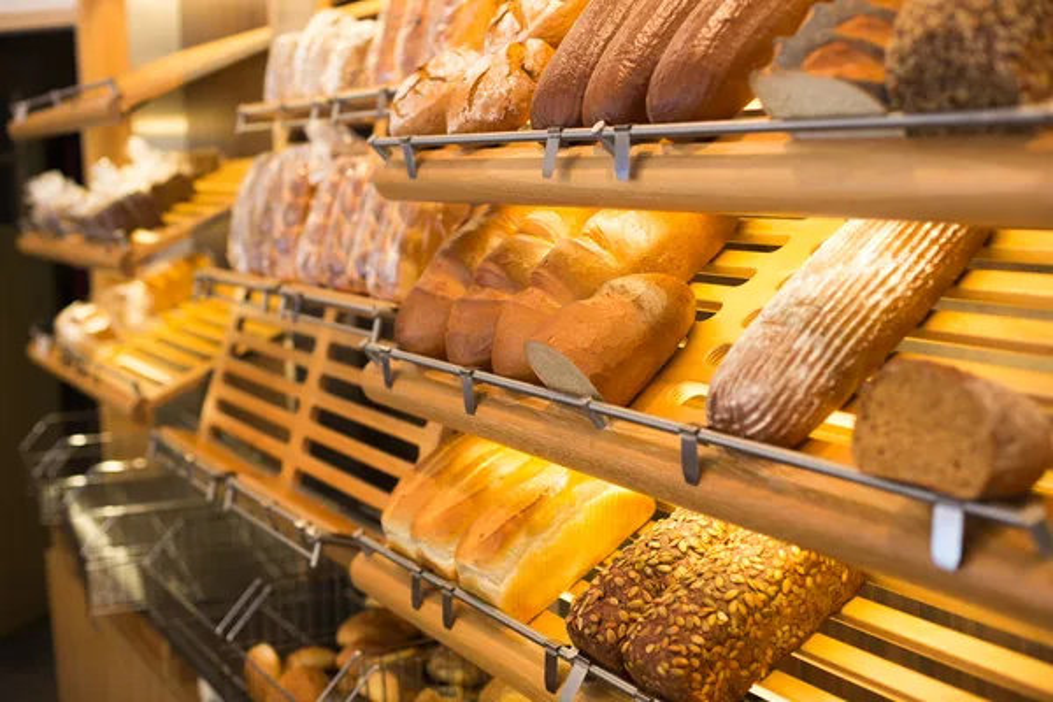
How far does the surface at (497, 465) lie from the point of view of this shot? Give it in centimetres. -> Approx. 178.1 centimetres
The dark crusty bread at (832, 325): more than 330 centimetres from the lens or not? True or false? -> False
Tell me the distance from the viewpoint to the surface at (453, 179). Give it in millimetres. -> Approx. 1627 millimetres
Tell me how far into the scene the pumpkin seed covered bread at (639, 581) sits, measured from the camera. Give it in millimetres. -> Approx. 1523 millimetres
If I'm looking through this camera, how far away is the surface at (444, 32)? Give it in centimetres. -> Approx. 192.6 centimetres
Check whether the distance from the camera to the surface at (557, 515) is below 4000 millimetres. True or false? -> True
